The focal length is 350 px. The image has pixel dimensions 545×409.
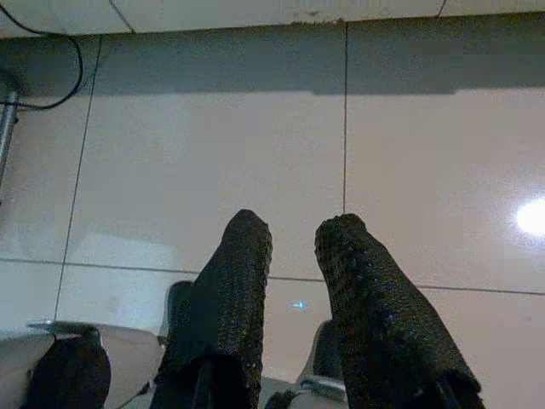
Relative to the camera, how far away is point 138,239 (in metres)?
0.704

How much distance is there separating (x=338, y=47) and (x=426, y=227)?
404 millimetres

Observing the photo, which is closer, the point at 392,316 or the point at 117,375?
the point at 392,316

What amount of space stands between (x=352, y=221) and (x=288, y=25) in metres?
0.748

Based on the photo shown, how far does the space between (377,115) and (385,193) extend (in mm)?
158

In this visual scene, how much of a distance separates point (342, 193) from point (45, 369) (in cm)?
51.6

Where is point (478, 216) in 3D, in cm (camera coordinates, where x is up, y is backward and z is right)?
(-3.6, -61.6, 37.3)

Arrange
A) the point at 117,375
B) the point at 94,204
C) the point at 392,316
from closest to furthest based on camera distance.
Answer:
the point at 392,316, the point at 117,375, the point at 94,204

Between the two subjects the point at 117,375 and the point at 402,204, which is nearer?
the point at 117,375

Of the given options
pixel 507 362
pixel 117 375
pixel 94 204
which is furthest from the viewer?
pixel 94 204

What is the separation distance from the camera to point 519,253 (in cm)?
59.6

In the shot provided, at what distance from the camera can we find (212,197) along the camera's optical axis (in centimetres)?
69.6

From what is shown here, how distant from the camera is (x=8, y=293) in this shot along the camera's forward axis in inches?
28.39

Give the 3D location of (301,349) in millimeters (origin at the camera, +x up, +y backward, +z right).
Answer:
(-274, -611, 53)

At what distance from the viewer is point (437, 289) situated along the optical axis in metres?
0.601

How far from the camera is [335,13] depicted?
2.042 ft

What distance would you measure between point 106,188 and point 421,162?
2.118 feet

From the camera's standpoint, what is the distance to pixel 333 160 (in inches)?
26.43

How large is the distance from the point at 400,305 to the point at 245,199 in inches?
24.63

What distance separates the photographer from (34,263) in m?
0.725

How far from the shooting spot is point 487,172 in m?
0.630

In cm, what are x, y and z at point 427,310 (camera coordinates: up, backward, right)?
(-2.2, -6.5, 2.9)

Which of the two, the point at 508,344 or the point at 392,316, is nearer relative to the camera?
the point at 392,316
